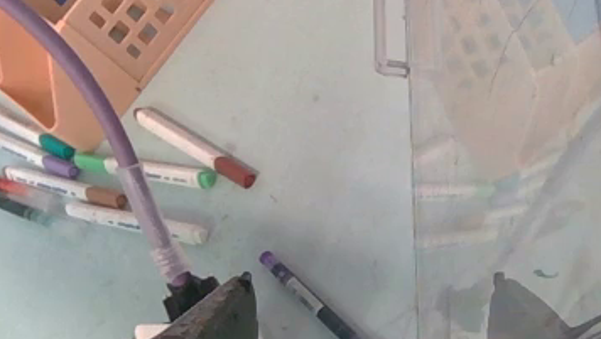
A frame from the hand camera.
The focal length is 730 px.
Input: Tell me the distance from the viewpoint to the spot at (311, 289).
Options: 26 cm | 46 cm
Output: 46 cm
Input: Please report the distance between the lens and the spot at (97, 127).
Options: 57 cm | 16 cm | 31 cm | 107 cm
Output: 57 cm
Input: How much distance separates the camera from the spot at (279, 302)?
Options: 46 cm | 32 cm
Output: 46 cm
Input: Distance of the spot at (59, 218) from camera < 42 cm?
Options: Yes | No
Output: No
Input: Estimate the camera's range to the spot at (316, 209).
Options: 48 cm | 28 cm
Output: 48 cm
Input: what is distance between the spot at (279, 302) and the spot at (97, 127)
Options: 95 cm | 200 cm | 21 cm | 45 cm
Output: 21 cm
